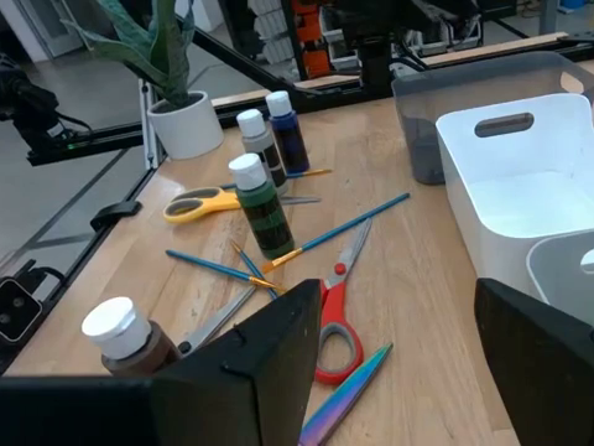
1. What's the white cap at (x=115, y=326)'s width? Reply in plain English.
For the white cap at (x=115, y=326), the width is 0.032 m.
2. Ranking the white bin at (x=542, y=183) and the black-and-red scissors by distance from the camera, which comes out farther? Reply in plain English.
Measured from the camera, the farther of the white bin at (x=542, y=183) and the black-and-red scissors is the white bin.
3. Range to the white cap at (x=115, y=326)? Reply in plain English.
The white cap at (x=115, y=326) lies at roughly 0.204 m from the camera.
